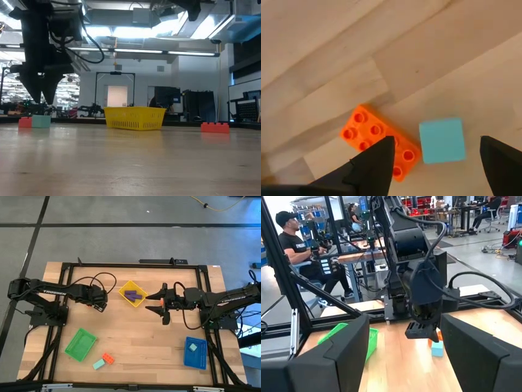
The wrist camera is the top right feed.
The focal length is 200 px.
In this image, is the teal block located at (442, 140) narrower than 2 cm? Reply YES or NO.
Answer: NO
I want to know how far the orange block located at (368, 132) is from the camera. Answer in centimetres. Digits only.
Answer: 15.8
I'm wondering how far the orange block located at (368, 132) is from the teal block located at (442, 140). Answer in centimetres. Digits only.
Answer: 6.0
